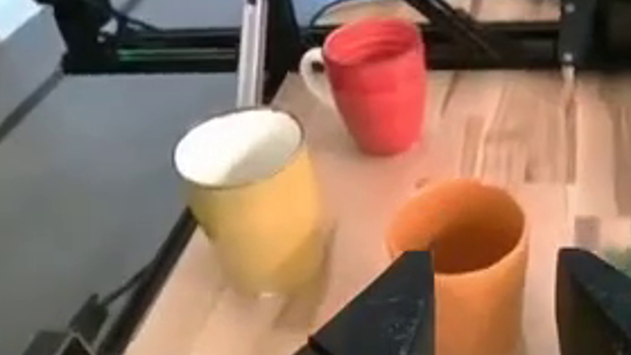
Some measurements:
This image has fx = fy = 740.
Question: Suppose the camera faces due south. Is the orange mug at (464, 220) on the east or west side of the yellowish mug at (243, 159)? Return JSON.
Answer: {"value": "west"}

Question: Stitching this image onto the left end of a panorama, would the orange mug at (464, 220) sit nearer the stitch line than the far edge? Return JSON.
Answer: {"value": "yes"}

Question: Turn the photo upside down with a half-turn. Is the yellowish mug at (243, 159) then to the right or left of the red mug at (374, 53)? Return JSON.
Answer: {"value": "right"}

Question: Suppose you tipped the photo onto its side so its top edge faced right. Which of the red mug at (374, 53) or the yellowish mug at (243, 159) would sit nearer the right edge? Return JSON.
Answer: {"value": "the red mug"}

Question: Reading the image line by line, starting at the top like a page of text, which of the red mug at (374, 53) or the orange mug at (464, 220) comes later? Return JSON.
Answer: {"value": "the orange mug"}

